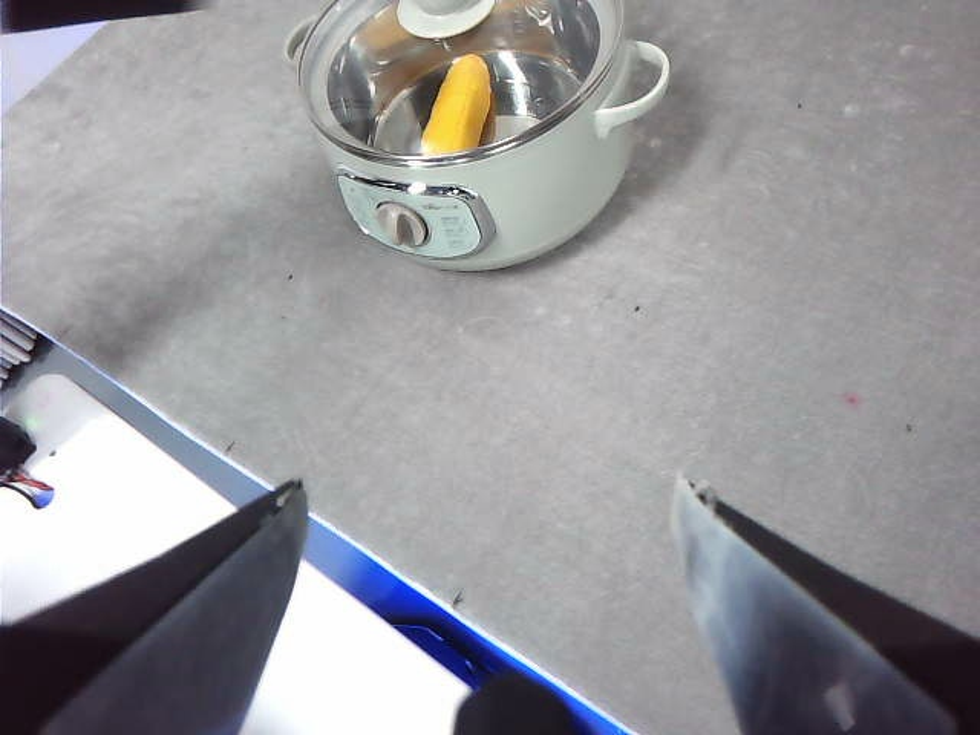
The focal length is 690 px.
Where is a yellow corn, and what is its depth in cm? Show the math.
Location: (458, 106)
Edge pixels: (435, 99), (489, 117)
Apparent span = sqrt((489 - 435)^2 + (117 - 99)^2) = 57 px
Physical span: about 4.4 cm
Depth = focal length * physical span / apparent span = 690 * 4.4 / 57 = 53.3 cm
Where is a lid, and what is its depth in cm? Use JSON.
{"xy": [458, 69], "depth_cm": 56.1}
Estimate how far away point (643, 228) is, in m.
0.554
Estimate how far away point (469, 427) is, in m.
0.500
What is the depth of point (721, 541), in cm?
11.1
